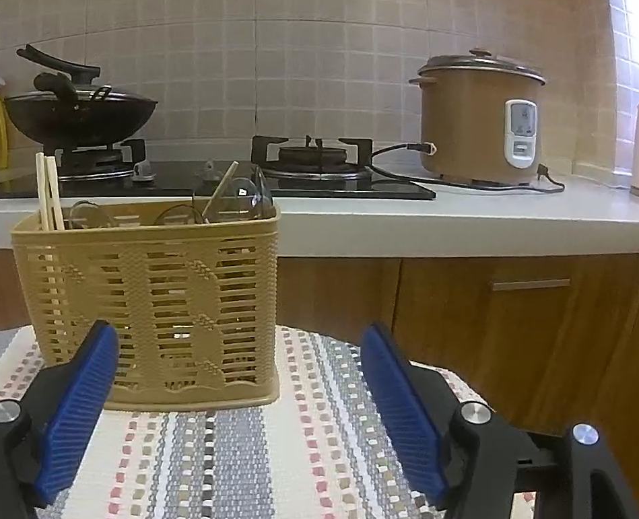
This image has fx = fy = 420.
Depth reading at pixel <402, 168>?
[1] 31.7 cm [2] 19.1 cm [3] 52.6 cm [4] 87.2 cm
4
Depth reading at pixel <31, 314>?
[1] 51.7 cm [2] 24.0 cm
2
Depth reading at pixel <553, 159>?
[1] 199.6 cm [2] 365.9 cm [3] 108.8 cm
3
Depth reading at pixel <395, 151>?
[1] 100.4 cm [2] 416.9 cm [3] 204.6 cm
1
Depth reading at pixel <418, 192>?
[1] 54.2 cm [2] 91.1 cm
1
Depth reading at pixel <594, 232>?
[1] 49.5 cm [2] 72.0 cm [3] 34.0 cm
1
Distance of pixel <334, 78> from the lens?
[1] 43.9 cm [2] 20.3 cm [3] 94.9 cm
3
